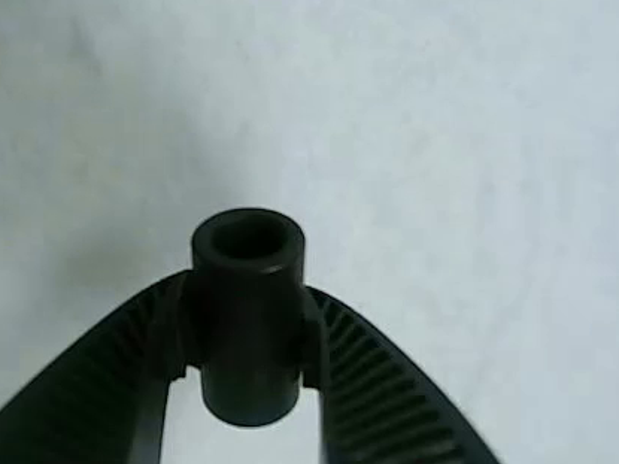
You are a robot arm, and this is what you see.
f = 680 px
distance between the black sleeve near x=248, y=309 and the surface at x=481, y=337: 82 mm
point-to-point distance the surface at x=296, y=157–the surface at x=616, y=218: 83 mm
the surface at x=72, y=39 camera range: 139 mm
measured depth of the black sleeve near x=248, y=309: 115 mm
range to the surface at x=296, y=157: 156 mm
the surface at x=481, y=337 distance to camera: 176 mm
